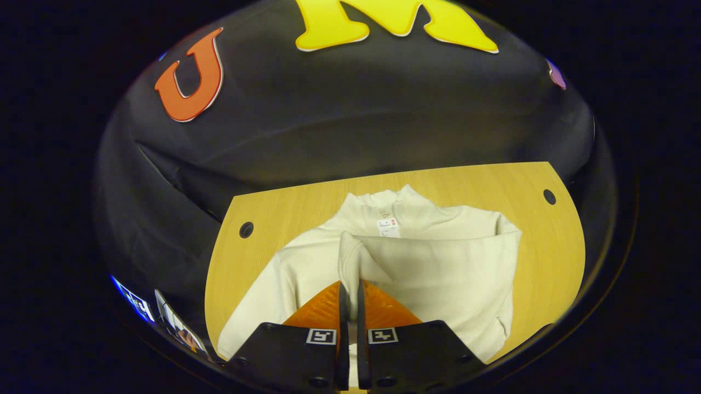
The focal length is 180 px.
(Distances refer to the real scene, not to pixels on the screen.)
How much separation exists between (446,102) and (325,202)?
37.1cm

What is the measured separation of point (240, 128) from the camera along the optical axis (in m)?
0.306

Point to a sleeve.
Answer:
(351,257)

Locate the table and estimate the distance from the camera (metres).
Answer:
(262, 208), 0.444 metres

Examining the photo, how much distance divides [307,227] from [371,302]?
29.9 centimetres

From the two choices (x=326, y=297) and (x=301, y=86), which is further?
(x=301, y=86)

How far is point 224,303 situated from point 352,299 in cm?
42.1

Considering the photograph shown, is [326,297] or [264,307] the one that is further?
[264,307]

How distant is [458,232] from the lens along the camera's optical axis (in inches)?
11.32

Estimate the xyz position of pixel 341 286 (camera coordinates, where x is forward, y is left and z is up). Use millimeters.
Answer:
(128, 8, -79)

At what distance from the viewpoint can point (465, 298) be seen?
0.529 feet

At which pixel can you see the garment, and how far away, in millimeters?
(438,274), 187 millimeters

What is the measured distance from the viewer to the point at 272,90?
0.788ft

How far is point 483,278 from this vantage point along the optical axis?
0.173 metres

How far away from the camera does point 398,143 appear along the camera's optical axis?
0.363 meters

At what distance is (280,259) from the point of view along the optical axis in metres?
0.319

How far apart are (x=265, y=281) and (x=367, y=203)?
0.295m

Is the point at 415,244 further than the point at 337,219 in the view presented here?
No

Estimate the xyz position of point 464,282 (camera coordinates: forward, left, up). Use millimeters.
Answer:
(176, -151, -123)

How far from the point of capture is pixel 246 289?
0.992ft
